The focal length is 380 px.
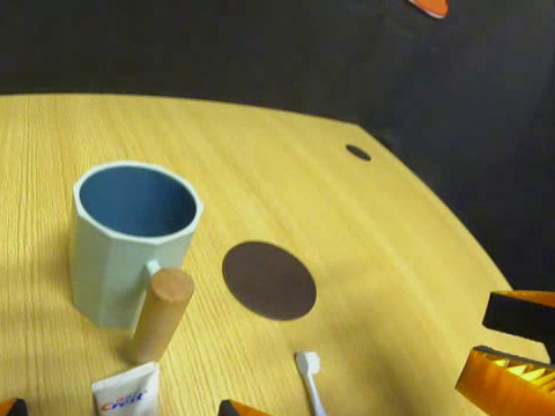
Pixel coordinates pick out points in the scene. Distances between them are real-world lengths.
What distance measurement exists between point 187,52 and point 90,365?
1.680ft

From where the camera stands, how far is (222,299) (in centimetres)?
26.3

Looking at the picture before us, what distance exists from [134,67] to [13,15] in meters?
0.203

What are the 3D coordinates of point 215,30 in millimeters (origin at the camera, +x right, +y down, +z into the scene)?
(-64, -310, 513)

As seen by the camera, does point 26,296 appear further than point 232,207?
No

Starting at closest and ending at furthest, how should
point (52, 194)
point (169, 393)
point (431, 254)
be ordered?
point (169, 393) < point (52, 194) < point (431, 254)

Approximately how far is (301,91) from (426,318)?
46.4cm

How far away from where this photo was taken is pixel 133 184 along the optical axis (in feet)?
0.660

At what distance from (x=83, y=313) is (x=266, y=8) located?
1.816ft

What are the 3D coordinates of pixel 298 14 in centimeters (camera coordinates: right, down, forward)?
(7.2, -34.6, 52.8)

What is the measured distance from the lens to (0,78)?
1.305ft

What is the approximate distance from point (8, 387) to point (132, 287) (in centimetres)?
10.2

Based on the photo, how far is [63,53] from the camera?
42.6cm

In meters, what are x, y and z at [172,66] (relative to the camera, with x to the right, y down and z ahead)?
(-0.140, -0.253, 0.526)

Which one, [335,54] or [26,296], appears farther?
[335,54]

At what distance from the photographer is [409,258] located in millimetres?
428

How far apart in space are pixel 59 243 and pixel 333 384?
240mm

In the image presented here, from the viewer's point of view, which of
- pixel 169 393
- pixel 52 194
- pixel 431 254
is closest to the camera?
pixel 169 393

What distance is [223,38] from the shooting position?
0.529m

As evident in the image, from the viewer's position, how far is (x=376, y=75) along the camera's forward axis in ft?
2.170

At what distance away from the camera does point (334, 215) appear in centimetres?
43.2

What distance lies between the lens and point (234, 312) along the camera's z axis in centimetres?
25.7
